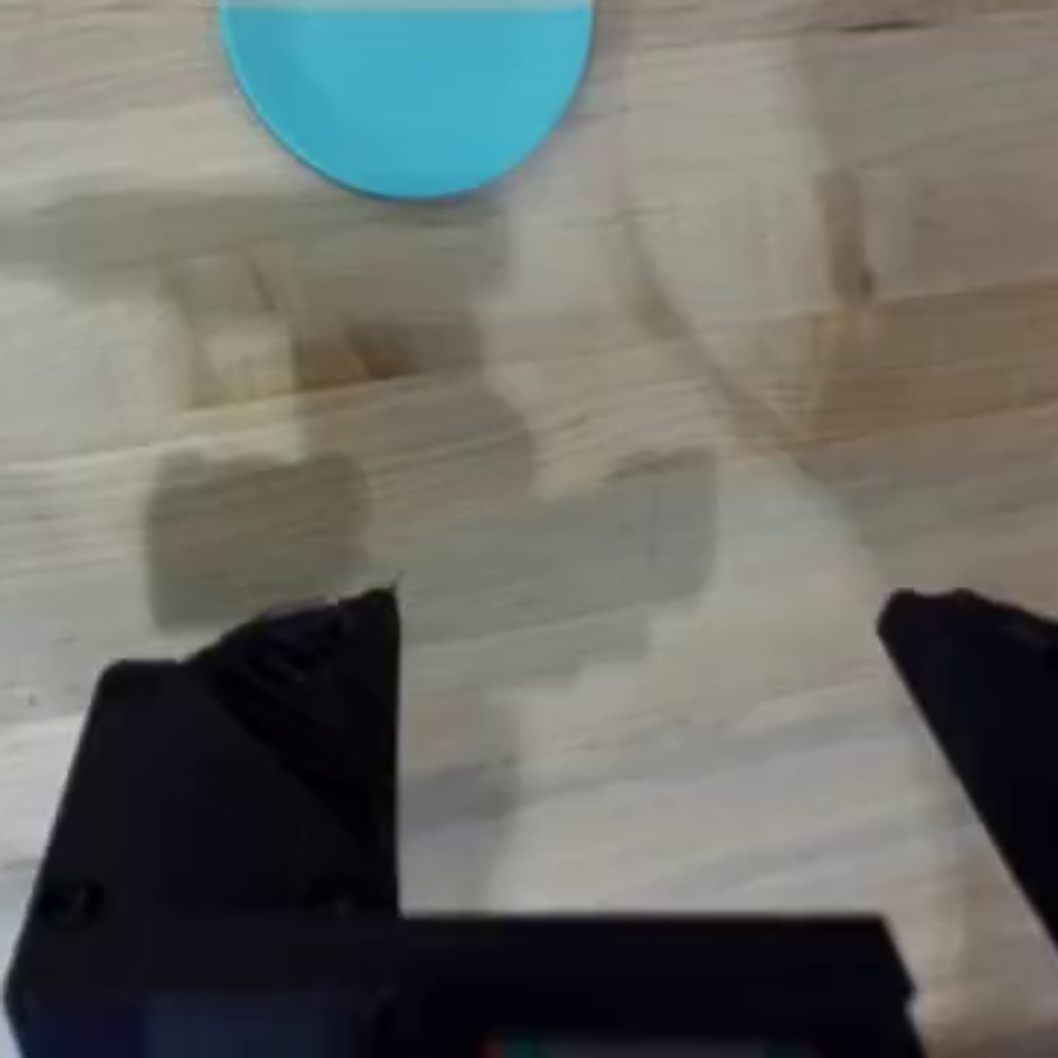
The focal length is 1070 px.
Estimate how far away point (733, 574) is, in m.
0.382
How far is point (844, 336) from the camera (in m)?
0.374
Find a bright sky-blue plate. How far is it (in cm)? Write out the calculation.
Position in the image: (407, 83)
Edge pixels: (245, 99), (571, 99)
Apparent size = 571 − 245 = 326 px
Real size ≈ 10.1 cm
Depth = focal length × real size / apparent size = 1070 × 10.1 / 326 = 33.2 cm
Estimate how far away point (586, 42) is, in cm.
33.2
